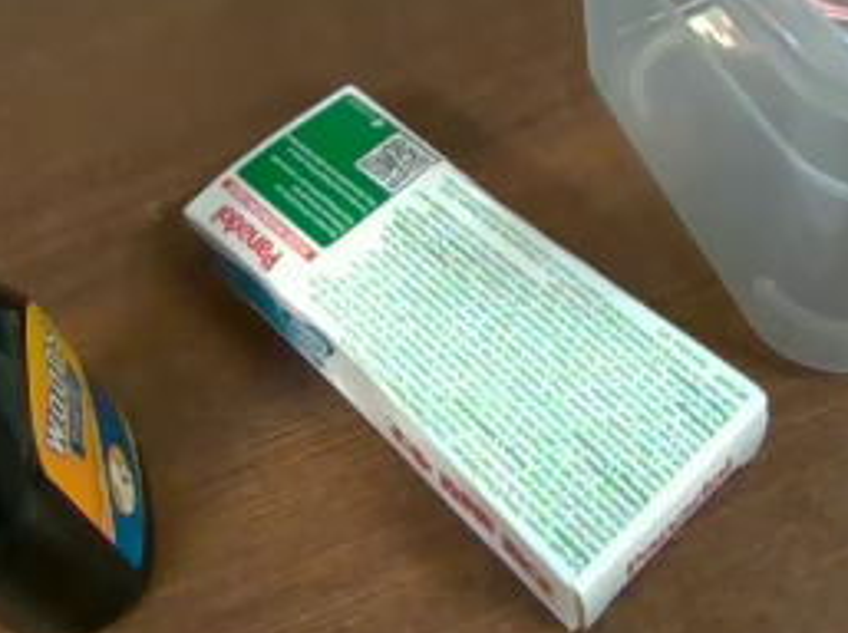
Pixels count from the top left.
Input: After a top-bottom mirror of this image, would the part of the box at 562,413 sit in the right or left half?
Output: Right
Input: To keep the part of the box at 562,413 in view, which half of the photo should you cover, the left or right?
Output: Left
